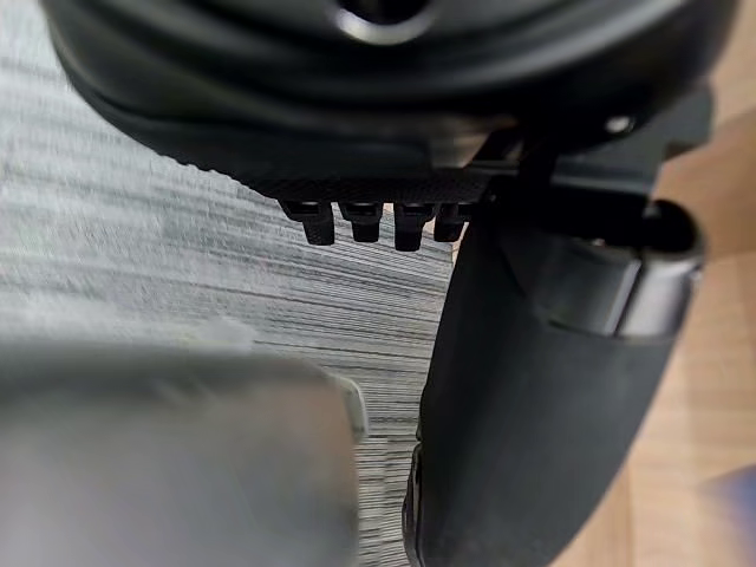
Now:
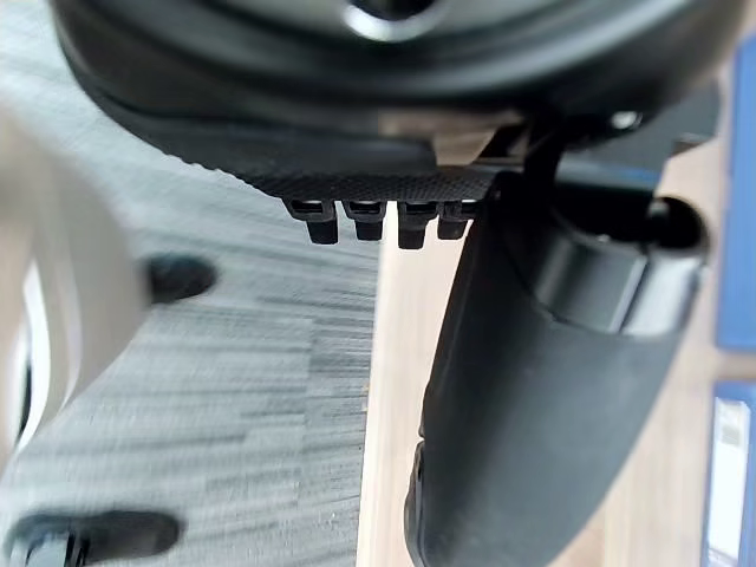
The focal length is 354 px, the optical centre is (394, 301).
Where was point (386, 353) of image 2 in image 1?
hidden
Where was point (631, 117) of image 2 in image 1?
on the gripper
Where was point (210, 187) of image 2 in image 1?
[282, 295]
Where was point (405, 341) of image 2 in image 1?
hidden
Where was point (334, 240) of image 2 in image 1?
on the gripper
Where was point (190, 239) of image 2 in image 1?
[260, 355]
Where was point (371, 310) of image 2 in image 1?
hidden
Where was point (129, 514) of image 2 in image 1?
out of view
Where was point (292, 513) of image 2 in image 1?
out of view
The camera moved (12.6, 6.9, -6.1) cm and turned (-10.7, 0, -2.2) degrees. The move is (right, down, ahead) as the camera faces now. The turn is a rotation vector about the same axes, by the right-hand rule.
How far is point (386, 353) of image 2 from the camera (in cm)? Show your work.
Same point in image 1: hidden, so can't triangulate
Depth by eye ≈ 64.3 cm
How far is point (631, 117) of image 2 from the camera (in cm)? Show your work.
Same point in image 1: it moves with the camera, so can't triangulate
Depth by eye ≈ 4.5 cm
